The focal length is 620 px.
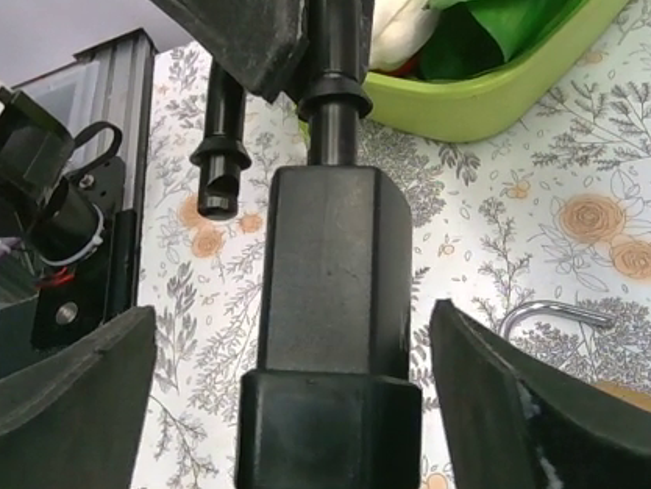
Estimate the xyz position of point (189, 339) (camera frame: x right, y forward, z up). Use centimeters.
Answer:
(-9.9, 44.4, -6.9)

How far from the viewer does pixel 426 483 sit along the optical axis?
0.341 meters

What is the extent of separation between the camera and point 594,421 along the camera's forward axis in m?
0.081

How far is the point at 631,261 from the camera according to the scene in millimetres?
381

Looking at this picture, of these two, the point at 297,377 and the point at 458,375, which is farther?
the point at 458,375

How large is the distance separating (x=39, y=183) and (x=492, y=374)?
1.364 feet

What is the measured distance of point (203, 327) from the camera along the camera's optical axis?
0.447m

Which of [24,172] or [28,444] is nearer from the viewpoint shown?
[28,444]

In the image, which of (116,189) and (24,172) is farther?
(116,189)

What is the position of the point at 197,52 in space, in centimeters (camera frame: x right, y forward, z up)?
(-14.1, 66.6, 21.1)

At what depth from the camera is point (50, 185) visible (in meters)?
0.452

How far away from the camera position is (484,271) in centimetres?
40.7

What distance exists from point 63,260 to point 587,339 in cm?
40.0

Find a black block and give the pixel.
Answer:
(330, 330)

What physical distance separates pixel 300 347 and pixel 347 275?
0.038 feet

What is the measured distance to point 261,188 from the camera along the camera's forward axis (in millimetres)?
514

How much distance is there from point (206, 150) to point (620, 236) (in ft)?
1.114

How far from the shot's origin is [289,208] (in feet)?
0.292
